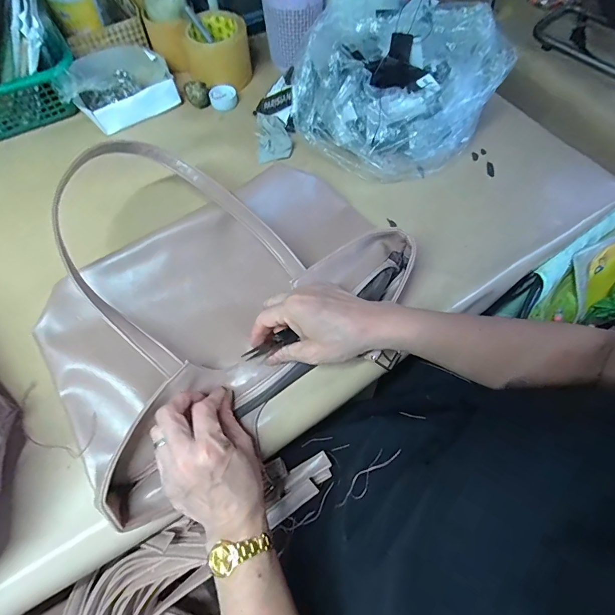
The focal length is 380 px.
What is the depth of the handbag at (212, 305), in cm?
41.0
